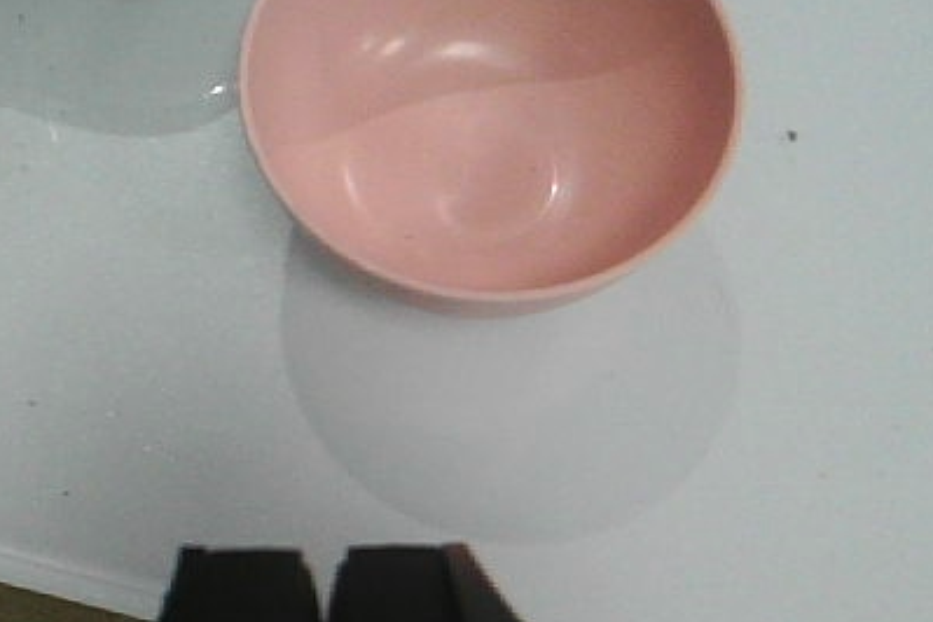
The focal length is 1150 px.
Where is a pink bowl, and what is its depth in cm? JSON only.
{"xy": [489, 68], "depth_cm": 36.4}
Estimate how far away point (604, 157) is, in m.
0.35
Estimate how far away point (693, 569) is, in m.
0.32
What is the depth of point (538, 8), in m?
0.35
